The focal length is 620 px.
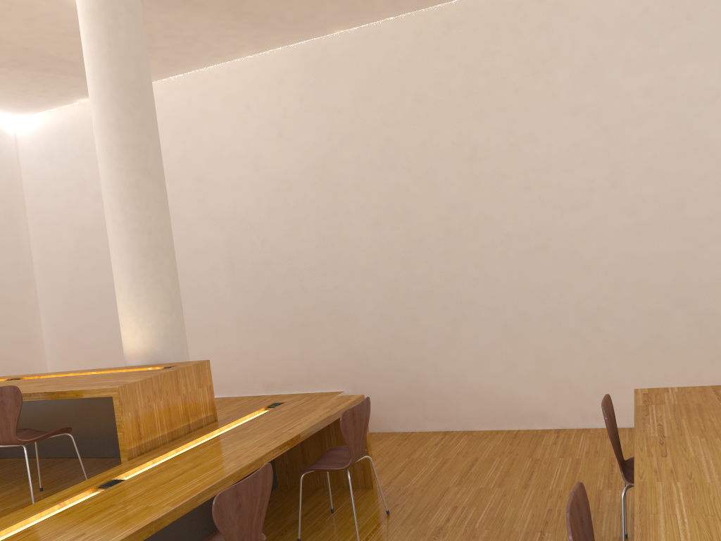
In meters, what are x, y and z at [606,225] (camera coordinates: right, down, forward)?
(1.81, -0.33, 4.59)

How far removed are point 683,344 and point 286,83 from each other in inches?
152

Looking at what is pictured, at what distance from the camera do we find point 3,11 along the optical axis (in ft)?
14.5

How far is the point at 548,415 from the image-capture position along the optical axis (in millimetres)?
4831

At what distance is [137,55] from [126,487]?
2.91 meters

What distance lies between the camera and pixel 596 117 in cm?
458

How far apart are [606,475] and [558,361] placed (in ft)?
3.88

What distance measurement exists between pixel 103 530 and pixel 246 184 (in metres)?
3.97

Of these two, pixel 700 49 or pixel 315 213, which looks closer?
pixel 700 49

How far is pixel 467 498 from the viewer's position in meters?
3.67

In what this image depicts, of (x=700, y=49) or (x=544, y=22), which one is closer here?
(x=700, y=49)

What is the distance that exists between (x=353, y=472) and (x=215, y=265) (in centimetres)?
272

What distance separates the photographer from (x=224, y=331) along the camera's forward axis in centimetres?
601

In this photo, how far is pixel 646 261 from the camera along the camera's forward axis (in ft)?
14.8

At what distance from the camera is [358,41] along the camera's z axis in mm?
5297

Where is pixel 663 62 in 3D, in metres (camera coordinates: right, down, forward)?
(2.13, -1.46, 4.38)

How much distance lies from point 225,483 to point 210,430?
1.00 meters

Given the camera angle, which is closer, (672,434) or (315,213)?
(672,434)

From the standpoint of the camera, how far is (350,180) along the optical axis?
5.39 metres

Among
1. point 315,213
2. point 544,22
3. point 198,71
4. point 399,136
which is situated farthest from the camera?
point 198,71

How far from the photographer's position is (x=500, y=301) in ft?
16.2

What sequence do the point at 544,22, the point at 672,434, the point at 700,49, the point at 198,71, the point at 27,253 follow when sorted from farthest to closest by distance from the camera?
the point at 27,253
the point at 198,71
the point at 544,22
the point at 700,49
the point at 672,434

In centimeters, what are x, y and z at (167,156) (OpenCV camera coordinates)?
(-191, -113, 617)
